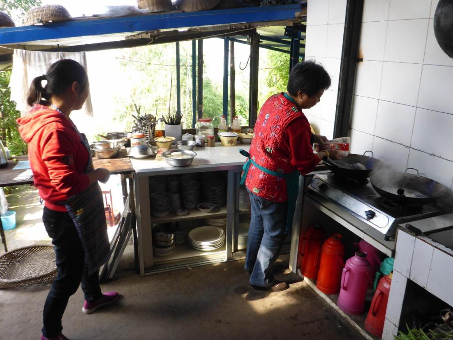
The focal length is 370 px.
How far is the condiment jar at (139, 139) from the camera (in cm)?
300.8
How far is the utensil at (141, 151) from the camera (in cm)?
280.8
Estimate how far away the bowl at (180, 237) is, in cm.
292.5
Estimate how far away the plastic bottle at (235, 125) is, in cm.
329.0
